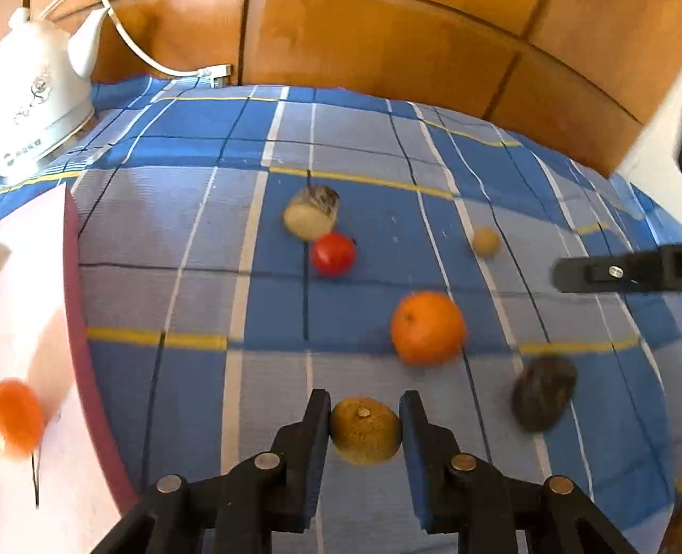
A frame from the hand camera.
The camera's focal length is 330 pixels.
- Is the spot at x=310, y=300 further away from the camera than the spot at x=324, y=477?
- Yes
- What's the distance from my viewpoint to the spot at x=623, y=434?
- 15.5 centimeters
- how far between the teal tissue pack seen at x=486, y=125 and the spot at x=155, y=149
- No teal tissue pack in view, so I can't say.
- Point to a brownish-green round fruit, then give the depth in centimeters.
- x=364, y=430, 10.0 centimeters
